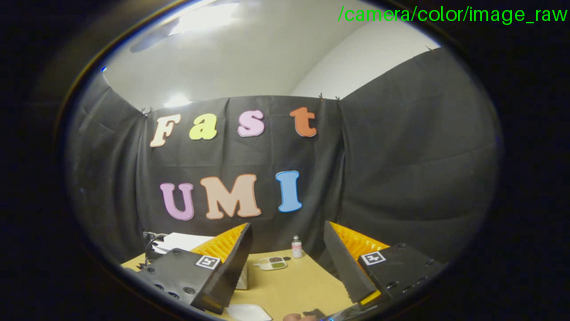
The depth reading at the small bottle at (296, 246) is 74.0 centimeters.
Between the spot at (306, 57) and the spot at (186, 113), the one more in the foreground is the spot at (186, 113).
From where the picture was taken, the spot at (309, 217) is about 96.1 centimeters away.
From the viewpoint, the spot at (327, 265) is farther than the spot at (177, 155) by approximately 13.1 centimeters.
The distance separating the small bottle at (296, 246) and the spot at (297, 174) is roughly 55.9 centimeters.
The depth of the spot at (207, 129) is 91.7 centimeters.
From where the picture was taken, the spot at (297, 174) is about 101.3 centimeters away.
